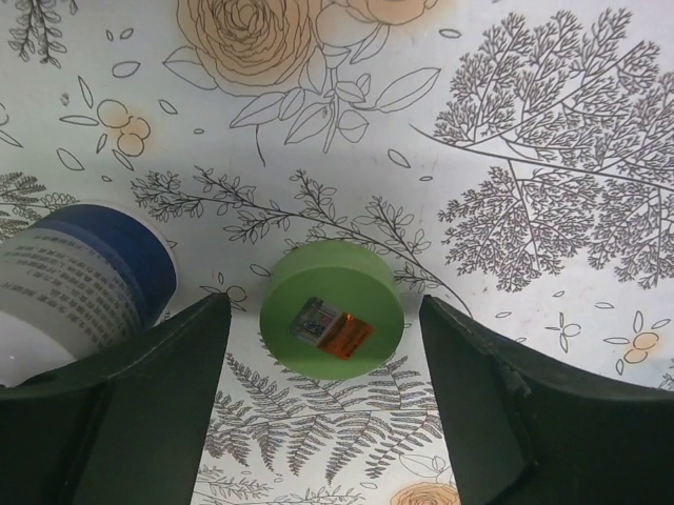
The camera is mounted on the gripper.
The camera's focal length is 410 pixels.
### What depth does the camera see the light green bottle cap at (332, 307) at in centimetres? Digits only.
13.6

### What's the range from the camera to the spot at pixel (202, 137) in centimetres? Digits only.
12.8

### Which one is more distant from the lens: the spot at pixel (636, 377) or the spot at pixel (552, 193)?
spot at pixel (636, 377)

### Depth to the spot at pixel (150, 274), please. I need it in centimetres. Digits only.
12.7

### how far away is the spot at pixel (278, 324) from the camera in this shot
I need it in centimetres. Digits only.
13.9

### Not the pixel distance, the real one: how far is the light green bottle cap at (332, 307) from the spot at pixel (636, 377) in centimetres? Digits only.
13.8

### Estimate how far the spot at pixel (278, 324) lies from the spot at pixel (202, 137) in the physical scene. I need it in centimetres. Digits only.
6.5

